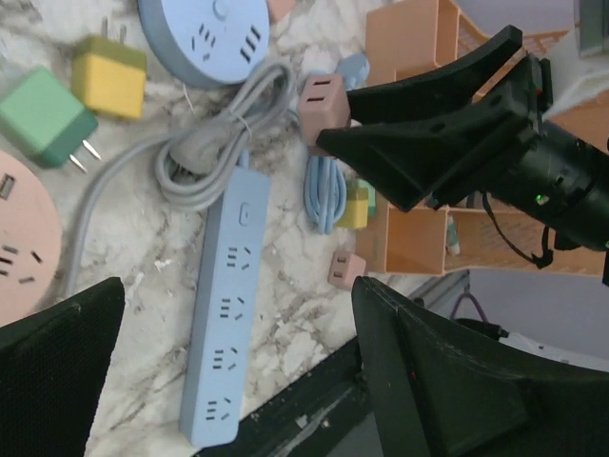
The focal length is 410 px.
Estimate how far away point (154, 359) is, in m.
0.326
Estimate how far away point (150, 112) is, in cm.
30.9
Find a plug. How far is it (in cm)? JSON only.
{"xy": [39, 116], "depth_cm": 23.0}
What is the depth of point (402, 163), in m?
0.269
